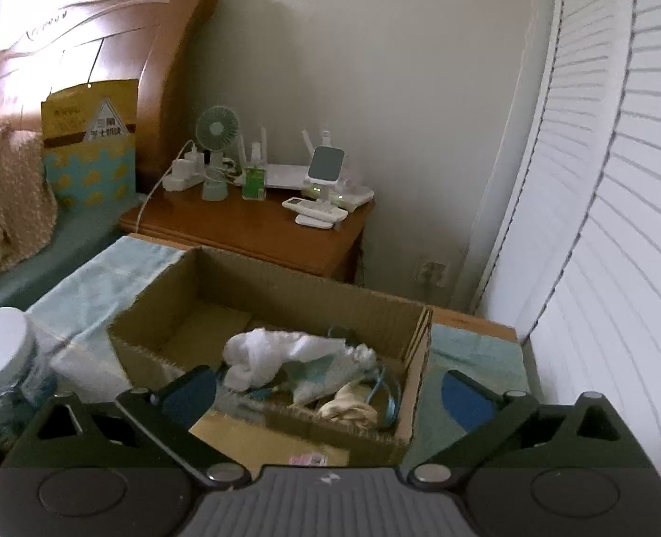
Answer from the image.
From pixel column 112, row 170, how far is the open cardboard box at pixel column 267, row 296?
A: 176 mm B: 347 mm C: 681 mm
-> C
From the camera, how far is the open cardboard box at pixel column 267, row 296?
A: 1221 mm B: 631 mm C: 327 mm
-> C
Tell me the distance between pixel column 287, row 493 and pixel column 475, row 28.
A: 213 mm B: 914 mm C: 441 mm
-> B
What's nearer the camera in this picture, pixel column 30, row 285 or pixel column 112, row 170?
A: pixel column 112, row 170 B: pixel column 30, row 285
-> B
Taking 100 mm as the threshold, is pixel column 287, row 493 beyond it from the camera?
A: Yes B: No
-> B
